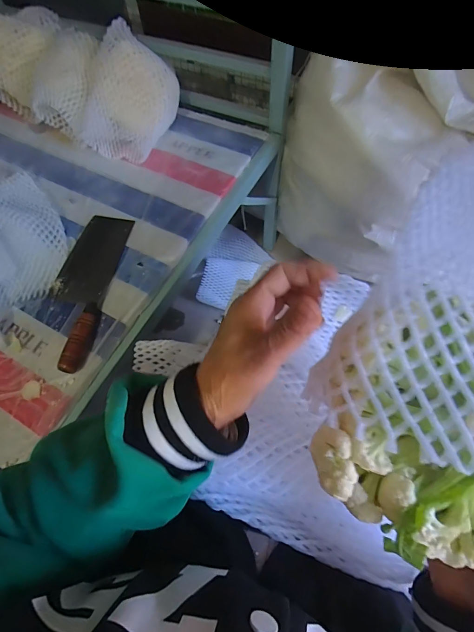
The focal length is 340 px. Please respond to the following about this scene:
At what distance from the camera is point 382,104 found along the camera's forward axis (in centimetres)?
56.9

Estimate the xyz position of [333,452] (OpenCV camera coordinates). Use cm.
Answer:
(6.0, 8.5, 21.3)

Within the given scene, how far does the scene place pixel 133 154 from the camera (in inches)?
26.85

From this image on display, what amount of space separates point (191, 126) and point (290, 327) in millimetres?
702

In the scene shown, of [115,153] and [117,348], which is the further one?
[115,153]

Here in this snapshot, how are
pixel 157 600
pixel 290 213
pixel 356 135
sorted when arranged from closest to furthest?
pixel 157 600 → pixel 356 135 → pixel 290 213

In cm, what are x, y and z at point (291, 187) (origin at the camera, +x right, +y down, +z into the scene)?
(12.9, -30.7, 81.6)

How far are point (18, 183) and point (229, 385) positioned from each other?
67.3cm

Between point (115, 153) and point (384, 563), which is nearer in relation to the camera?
point (384, 563)

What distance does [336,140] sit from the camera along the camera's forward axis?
618 millimetres

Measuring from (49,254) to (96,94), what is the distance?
0.32 m

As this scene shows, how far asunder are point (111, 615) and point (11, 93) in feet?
3.07

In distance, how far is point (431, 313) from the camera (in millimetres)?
208

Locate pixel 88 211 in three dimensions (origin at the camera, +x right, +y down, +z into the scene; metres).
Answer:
(-0.269, -0.190, 0.620)

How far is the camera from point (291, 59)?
0.61 meters

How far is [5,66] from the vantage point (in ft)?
2.34

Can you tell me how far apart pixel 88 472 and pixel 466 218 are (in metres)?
0.33

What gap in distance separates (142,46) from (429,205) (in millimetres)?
666

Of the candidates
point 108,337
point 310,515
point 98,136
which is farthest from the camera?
point 98,136

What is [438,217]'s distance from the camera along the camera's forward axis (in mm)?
262

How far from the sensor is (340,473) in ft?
0.68

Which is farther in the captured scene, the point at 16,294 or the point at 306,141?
the point at 306,141

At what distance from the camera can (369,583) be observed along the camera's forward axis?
0.31m
